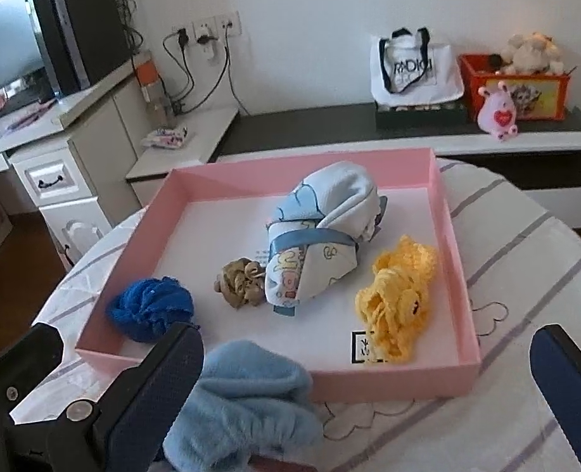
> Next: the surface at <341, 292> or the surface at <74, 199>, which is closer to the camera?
The surface at <341, 292>
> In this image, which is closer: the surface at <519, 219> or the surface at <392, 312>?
The surface at <392, 312>
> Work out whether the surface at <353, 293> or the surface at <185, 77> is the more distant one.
The surface at <185, 77>
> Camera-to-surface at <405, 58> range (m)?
Approximately 1.062 metres
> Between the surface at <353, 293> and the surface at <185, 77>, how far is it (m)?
Approximately 1.274 metres
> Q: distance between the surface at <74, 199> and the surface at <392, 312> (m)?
Approximately 1.122 metres
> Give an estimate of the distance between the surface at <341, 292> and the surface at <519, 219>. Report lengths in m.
Approximately 0.182 metres
